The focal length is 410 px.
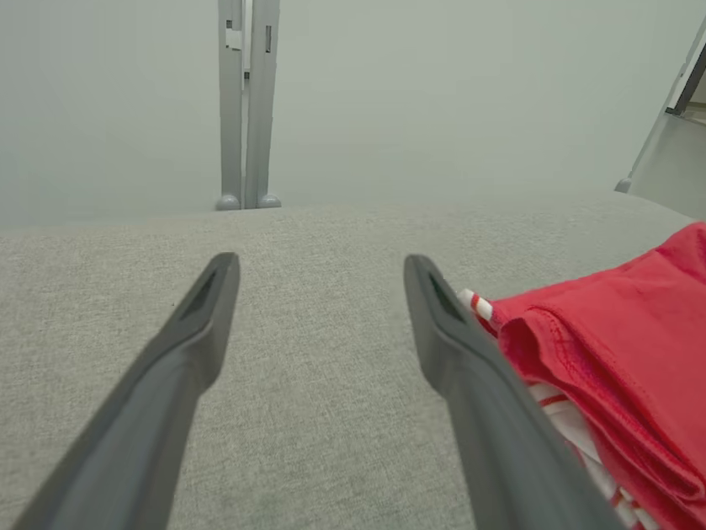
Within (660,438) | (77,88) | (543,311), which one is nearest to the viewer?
(660,438)

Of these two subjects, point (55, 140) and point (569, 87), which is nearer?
point (55, 140)

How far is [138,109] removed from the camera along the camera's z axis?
0.548 m

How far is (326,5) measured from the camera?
57.5cm

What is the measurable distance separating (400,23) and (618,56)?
52.6 centimetres

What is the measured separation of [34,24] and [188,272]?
43.9 cm

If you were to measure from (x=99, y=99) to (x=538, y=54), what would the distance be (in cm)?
75.8

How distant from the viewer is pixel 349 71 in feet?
2.113

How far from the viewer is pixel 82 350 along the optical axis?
206 millimetres

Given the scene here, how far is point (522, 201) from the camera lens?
50.7 centimetres

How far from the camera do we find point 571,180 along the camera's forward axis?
102.6 centimetres

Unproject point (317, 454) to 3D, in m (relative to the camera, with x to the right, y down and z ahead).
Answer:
(-0.016, 0.084, 0.186)

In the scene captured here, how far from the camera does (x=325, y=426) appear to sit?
198mm

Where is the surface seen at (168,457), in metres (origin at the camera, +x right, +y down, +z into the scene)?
(-0.030, 0.031, 0.065)

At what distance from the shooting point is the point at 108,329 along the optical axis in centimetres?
22.1

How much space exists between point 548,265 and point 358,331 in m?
0.199

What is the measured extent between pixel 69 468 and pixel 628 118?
3.978 feet

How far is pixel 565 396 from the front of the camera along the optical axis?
214 mm

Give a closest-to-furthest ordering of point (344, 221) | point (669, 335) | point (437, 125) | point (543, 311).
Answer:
point (543, 311) < point (669, 335) < point (344, 221) < point (437, 125)

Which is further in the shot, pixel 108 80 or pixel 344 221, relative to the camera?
pixel 108 80

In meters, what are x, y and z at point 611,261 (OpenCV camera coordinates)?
(0.231, -0.004, 0.393)

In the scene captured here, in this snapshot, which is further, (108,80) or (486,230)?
(108,80)

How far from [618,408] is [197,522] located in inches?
7.62
